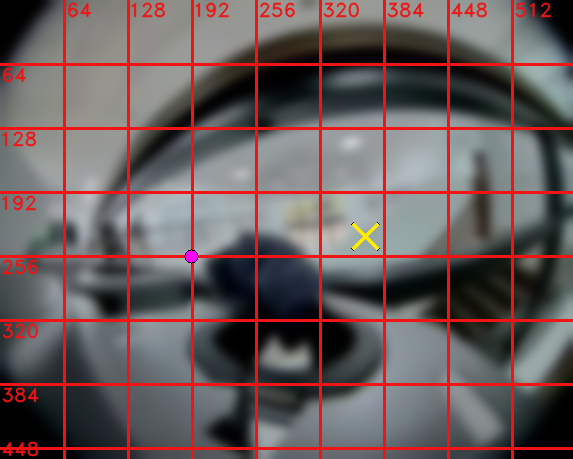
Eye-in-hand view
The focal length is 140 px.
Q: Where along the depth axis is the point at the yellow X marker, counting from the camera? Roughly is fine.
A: I'd estimate 1.5 m.
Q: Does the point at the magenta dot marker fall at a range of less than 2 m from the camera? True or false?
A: False
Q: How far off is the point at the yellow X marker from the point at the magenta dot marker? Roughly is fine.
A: Roughly 4.1 m in a straight line.
